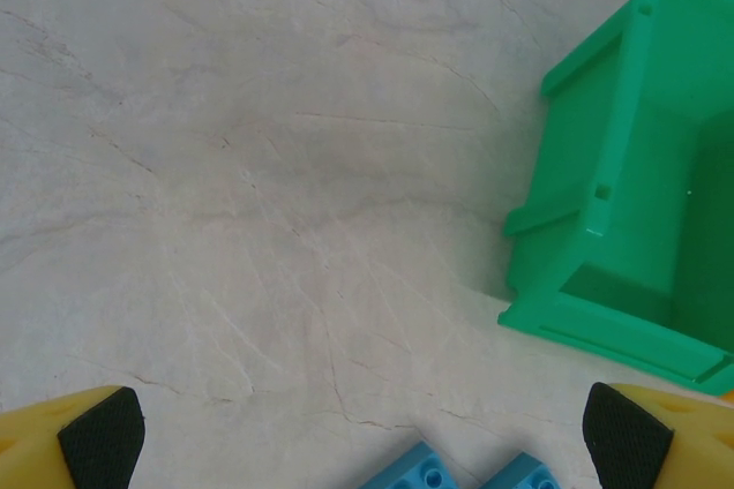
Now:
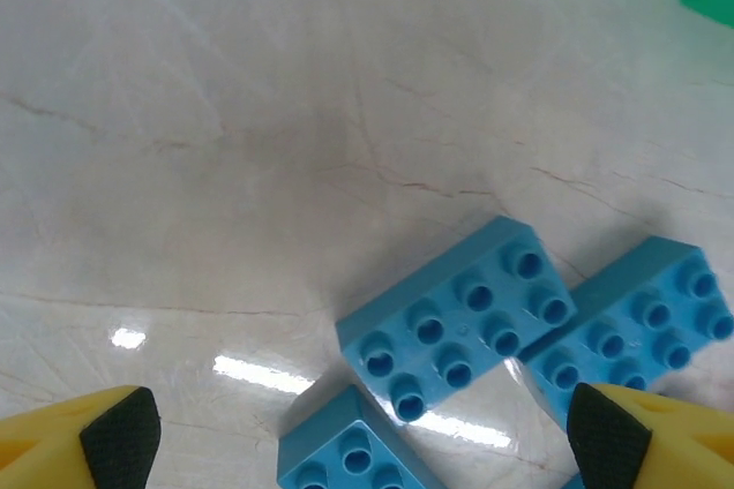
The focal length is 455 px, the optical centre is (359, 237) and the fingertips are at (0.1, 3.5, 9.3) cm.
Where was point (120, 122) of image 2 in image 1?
[193, 387]
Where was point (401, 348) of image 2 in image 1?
out of view
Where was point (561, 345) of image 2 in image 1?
out of view
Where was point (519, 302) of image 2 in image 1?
out of view
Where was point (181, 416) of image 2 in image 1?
out of view
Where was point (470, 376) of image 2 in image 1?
out of view
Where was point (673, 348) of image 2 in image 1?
out of view
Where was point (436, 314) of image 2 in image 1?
out of view
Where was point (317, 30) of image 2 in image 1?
[310, 334]
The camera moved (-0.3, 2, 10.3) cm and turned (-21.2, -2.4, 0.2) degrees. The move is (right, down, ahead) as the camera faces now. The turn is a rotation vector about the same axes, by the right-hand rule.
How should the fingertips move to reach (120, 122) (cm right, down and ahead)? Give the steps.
In image 1: (193, 387)
Lens distortion: small
With the camera's turn undone = (193, 387) rotated by (21.2, 2.4, -0.2) degrees = (222, 213)
Parallax in x = 222 - 120 = 102 px
Pixels from centre = 222 - 359 = -137 px
Depth = (focal length · move right - pixels from centre · move ahead) / parallax = (455 · (-0.3) - (-137) · 10.3) / 102 = (-136.5 - (-1411.1)) / 102 = 1274.6 / 102 = 12.5 cm
Right of the camera = (x - centre x) · depth / focal length = (120 - 359) · 12.5 / 455 = -6.6 cm
Down from the camera = (y - centre y) · depth / focal length = (122 - 237) · 12.5 / 455 = -3.2 cm
From the fingertips = (right, down, depth) - fingertips = (-6.6, -3.2, 12.5) - (0.1, 3.5, 9.3) = (-6.7, -6.7, 3.2) cm
If I closed now, would that point be between the fingertips? no
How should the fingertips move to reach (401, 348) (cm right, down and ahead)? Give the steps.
In image 1: out of view, so can't triangulate
Depth ≈ 12.8 cm
Right of the camera = (x - centre x) · depth / focal length = (401 - 359) · 12.8 / 455 = 1.2 cm
Down from the camera = (y - centre y) · depth / focal length = (348 - 237) · 12.8 / 455 = 3.1 cm
From the fingertips = (right, down, depth) - fingertips = (1.2, 3.1, 12.8) - (0.1, 3.5, 9.3) = (1.1, -0.4, 3.5) cm
If I closed now, would that point be between the fingertips? no
